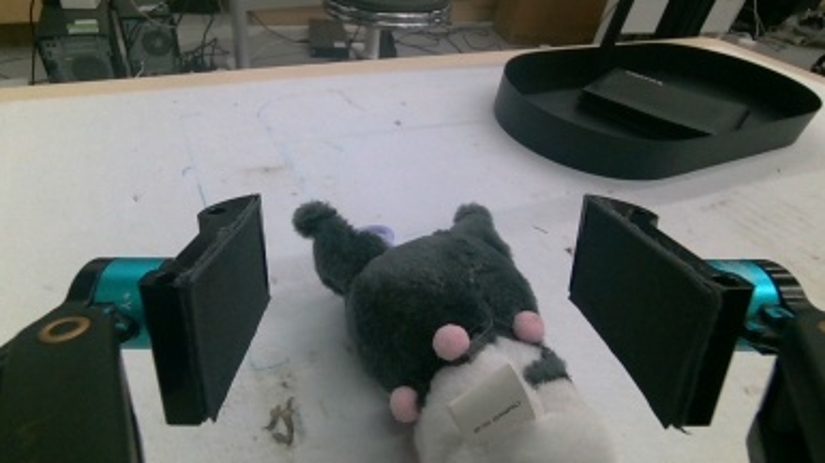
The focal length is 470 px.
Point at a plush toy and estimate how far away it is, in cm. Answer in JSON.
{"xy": [440, 303], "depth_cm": 14.2}
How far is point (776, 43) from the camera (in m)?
2.908
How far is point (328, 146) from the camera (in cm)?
30.4
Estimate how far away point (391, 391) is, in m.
0.150
